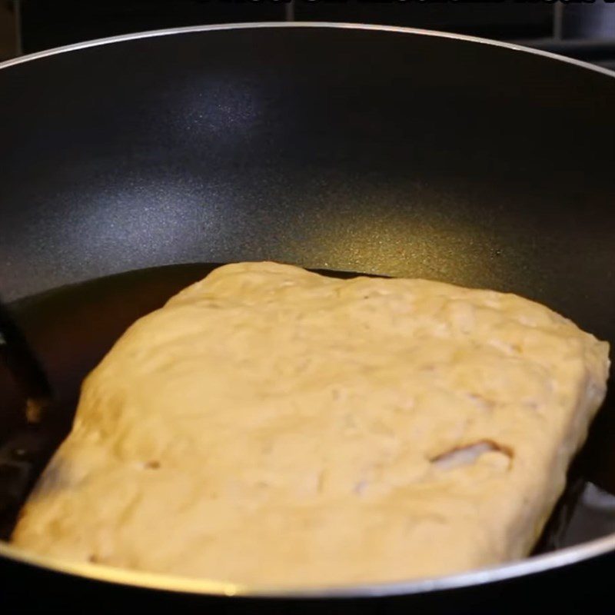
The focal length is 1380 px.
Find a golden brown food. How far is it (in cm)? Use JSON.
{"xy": [322, 433], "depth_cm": 42.5}
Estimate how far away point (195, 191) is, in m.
0.564
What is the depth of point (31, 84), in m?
0.542
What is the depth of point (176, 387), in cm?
44.6
